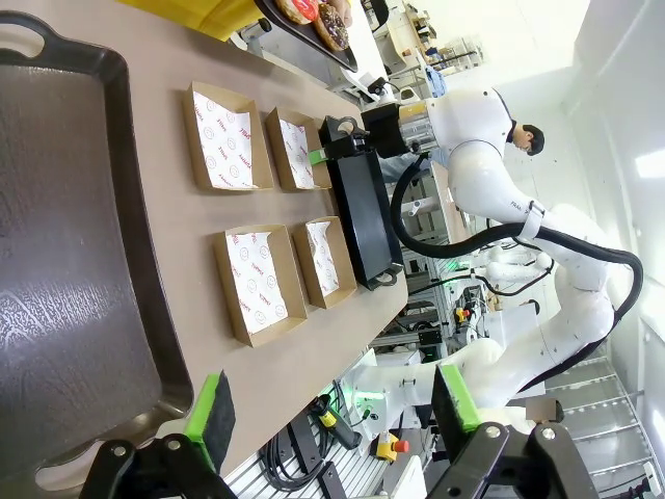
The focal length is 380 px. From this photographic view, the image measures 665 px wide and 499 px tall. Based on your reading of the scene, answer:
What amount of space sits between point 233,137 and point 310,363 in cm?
36.0

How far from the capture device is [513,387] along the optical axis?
0.737 metres

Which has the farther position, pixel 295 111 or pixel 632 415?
pixel 632 415

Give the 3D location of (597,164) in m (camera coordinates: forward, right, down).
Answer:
(3.112, 2.737, -0.924)

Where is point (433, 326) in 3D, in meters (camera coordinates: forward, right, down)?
(2.414, 0.680, 0.480)

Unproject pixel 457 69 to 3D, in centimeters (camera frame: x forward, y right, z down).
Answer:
(390.9, 148.9, -219.1)

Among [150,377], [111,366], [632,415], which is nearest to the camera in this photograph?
[111,366]

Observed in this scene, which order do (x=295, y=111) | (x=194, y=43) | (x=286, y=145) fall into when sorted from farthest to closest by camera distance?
(x=295, y=111), (x=286, y=145), (x=194, y=43)

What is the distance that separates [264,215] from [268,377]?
0.232m

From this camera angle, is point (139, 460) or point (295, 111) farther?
point (295, 111)

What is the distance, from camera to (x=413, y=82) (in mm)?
3570

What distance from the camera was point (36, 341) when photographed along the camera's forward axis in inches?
9.05

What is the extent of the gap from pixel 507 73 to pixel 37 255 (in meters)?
4.396

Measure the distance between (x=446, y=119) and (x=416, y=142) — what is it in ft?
0.211

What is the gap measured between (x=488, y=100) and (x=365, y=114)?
211mm

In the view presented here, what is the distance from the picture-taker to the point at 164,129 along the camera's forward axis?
0.401 meters

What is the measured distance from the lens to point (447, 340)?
2.537 meters

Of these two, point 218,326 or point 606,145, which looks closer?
point 218,326

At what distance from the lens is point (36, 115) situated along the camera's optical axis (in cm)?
25.2

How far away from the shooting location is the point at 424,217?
2.364m

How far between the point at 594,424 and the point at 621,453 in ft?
1.748

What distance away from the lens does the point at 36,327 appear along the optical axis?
0.233 m

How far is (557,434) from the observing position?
0.083m
